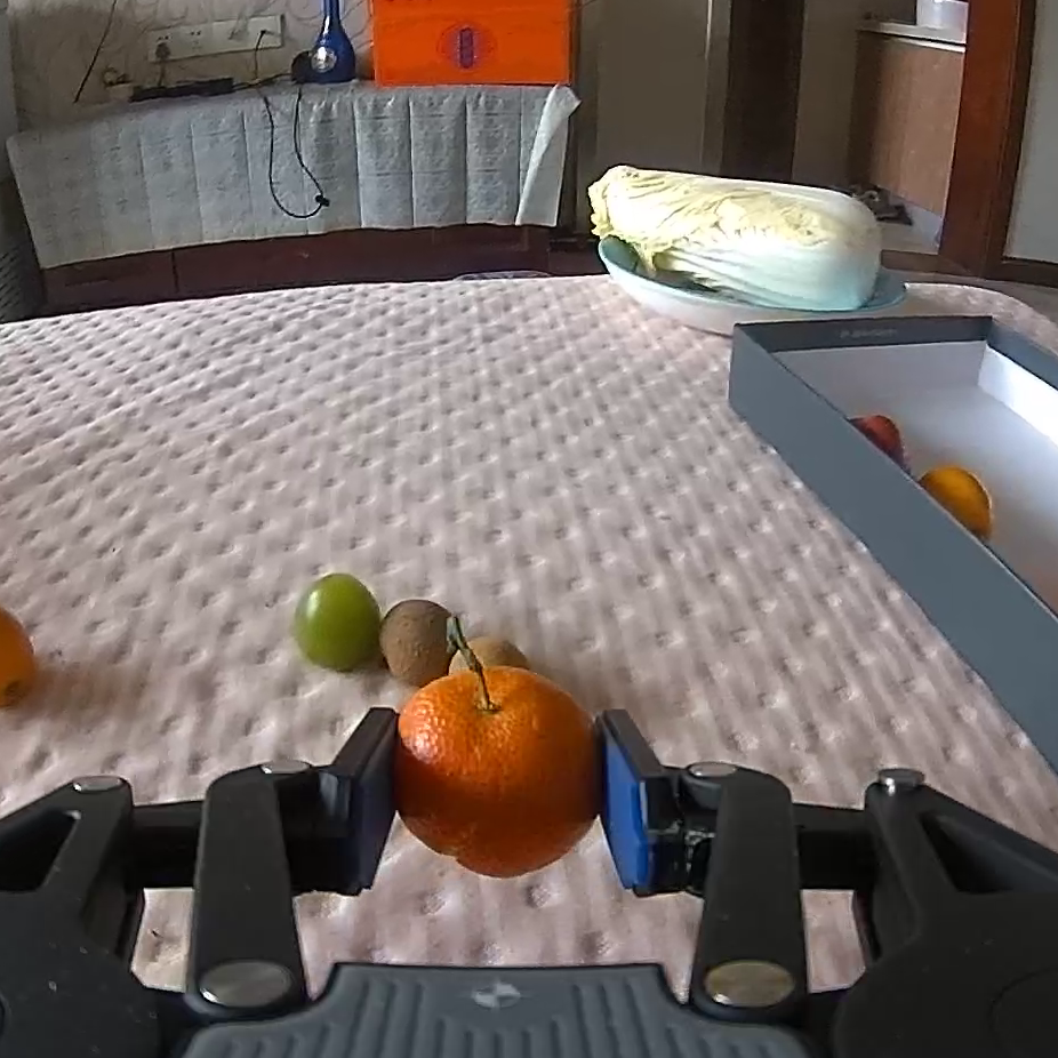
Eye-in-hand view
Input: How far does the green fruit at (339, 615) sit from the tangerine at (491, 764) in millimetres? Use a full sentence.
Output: Measured point to point, the tangerine at (491, 764) and the green fruit at (339, 615) are 125mm apart.
